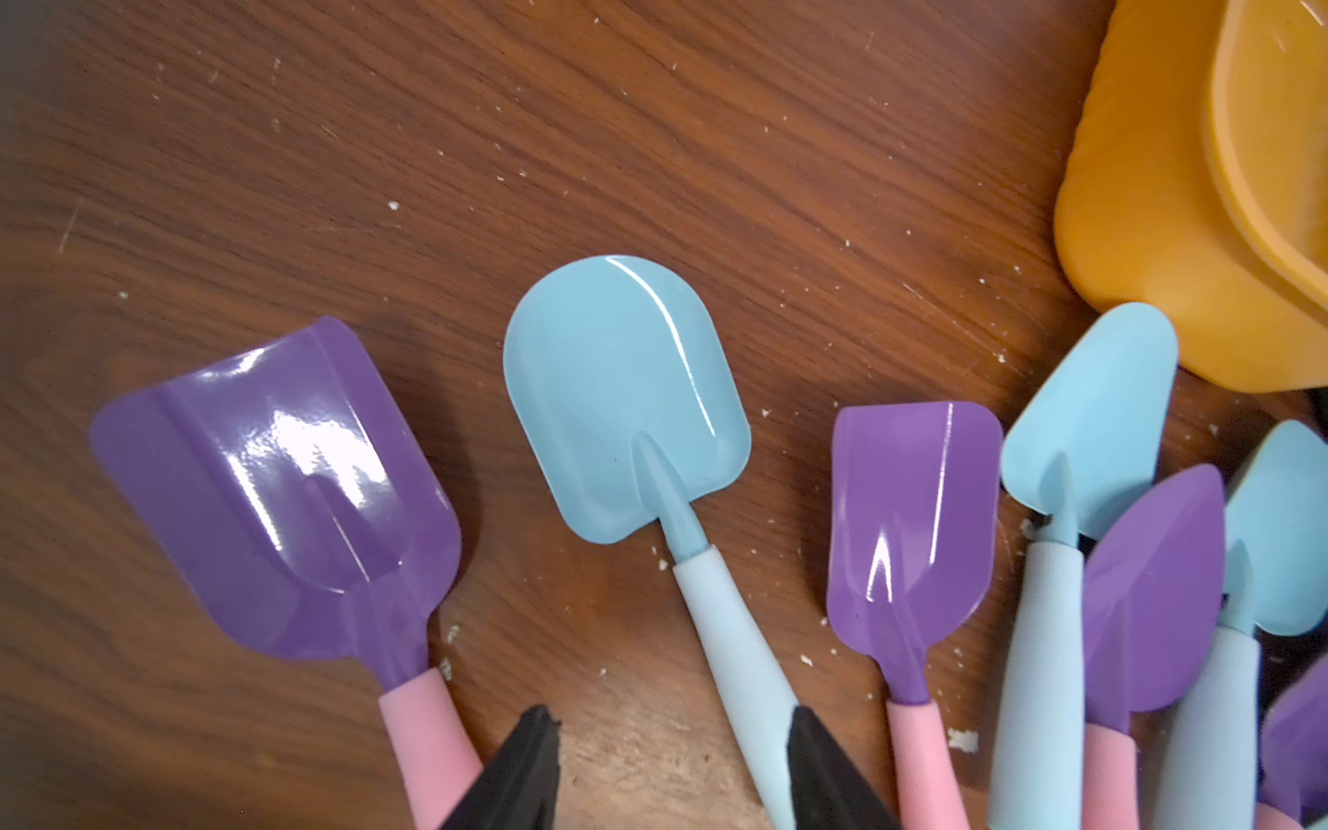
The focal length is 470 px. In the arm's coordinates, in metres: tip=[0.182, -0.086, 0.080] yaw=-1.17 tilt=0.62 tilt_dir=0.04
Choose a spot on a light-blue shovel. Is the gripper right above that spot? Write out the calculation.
Light-blue shovel: at (626, 402)
Going straight down, the gripper lands at: (615, 609)
Error right in the image: about 0.001 m
Error up in the image: about 0.067 m
Image right, in the arm's axes = (cos(yaw), sin(yaw)) = (cos(-1.17), sin(-1.17)) = (0.390, -0.921)
Image up, in the arm's axes = (-sin(yaw), cos(yaw)) = (0.921, 0.390)
Move = error right * image right + error up * image up = 0.001 * (0.390, -0.921) + 0.067 * (0.921, 0.390) = (0.062, 0.025) m
Target = tip + move = (0.182, -0.086) + (0.062, 0.025) = (0.244, -0.061) m
Length of the move = sqrt(0.062^2 + 0.025^2) = 0.067 m
Lined up (within 0.02 m)? 0.067 >= 0.02, so no
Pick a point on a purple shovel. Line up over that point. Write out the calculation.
Purple shovel: at (279, 487)
Going straight down, the gripper lands at: (615, 609)
Error right in the image: about -0.100 m
Error up in the image: about 0.040 m
Image right, in the arm's axes = (cos(yaw), sin(yaw)) = (cos(-1.17), sin(-1.17)) = (0.390, -0.921)
Image up, in the arm's axes = (-sin(yaw), cos(yaw)) = (0.921, 0.390)
Move = error right * image right + error up * image up = -0.100 * (0.390, -0.921) + 0.040 * (0.921, 0.390) = (-0.002, 0.108) m
Target = tip + move = (0.182, -0.086) + (-0.002, 0.108) = (0.180, 0.022) m
Length of the move = sqrt((-0.002)^2 + 0.108^2) = 0.108 m
Lined up to begin with (within 0.02 m)? 0.108 >= 0.02, so no
